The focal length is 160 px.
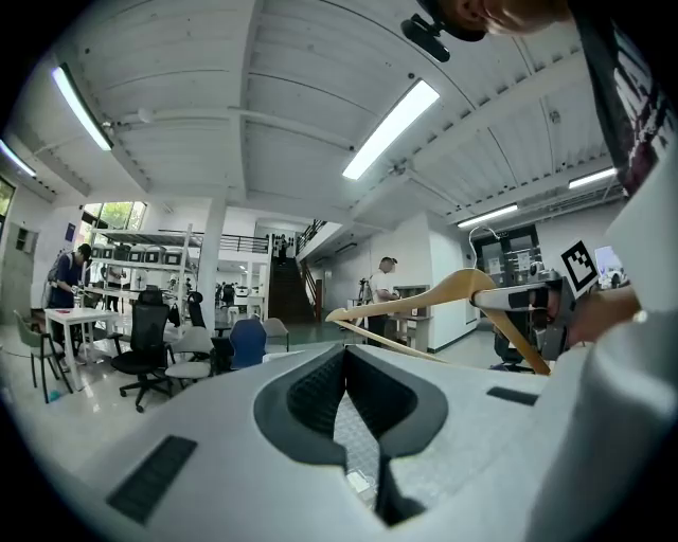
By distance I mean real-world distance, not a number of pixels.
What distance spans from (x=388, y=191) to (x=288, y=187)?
1.609m

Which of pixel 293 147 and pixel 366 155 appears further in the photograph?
pixel 293 147

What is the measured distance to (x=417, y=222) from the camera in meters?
3.098

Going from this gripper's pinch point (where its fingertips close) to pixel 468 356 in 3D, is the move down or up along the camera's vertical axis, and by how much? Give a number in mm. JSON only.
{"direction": "down", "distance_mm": 1507}

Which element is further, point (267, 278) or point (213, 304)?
point (267, 278)

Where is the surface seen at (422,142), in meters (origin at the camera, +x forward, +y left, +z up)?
(1.455, -0.939, 1.474)

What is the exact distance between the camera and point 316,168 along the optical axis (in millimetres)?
2024

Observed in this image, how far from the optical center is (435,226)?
304.3 centimetres

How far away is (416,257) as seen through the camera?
3094 millimetres

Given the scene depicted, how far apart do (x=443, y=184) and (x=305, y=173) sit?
218.7 cm

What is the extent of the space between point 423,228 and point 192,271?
13.393 feet

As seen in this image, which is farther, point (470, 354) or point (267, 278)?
point (267, 278)

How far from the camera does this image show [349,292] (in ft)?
16.597

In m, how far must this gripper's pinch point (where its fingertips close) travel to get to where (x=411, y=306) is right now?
0.153

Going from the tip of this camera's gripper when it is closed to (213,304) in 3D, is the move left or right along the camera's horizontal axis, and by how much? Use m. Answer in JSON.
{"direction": "left", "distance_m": 1.968}

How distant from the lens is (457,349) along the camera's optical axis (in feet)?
8.376

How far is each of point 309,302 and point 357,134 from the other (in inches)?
172.49

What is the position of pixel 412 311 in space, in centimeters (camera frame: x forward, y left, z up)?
(291.9, -139.2, -84.3)

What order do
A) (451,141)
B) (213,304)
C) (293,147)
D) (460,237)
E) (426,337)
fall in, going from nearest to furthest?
(451,141), (293,147), (213,304), (426,337), (460,237)

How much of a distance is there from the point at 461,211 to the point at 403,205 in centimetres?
137.3

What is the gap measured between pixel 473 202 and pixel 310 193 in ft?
10.404

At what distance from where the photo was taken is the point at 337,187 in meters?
2.472

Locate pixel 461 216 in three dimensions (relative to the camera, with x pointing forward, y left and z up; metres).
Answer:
(2.924, -2.618, 1.145)

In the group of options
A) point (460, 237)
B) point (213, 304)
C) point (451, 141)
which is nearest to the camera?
point (451, 141)

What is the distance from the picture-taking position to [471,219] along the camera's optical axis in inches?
99.06

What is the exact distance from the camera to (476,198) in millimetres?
2372

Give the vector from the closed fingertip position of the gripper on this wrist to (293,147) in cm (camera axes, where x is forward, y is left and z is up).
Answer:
(151.3, 58.1, 152.3)
